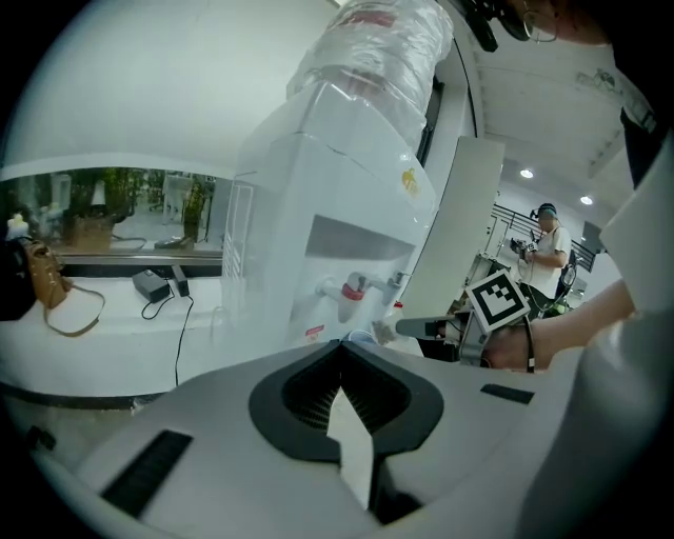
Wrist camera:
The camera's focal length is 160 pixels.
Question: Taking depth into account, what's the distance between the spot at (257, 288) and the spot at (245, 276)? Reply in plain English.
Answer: Straight-line distance, the spot at (257, 288) to the spot at (245, 276): 4 cm.

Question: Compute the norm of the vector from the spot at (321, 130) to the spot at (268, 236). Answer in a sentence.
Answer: The vector from the spot at (321, 130) to the spot at (268, 236) has a length of 8 cm.

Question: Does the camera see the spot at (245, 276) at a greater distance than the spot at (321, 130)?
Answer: Yes.

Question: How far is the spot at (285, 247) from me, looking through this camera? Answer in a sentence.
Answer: The z-distance from the camera to the spot at (285, 247) is 11 cm.

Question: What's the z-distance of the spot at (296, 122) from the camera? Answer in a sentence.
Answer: Seen from the camera, the spot at (296, 122) lies at a depth of 8 cm.

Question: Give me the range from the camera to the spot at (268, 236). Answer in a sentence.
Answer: The spot at (268, 236) has a depth from the camera of 11 cm.

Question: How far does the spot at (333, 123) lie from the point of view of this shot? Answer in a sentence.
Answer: In camera coordinates, the spot at (333, 123) has a depth of 8 cm.

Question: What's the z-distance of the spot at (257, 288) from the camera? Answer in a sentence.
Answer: The depth of the spot at (257, 288) is 13 cm.

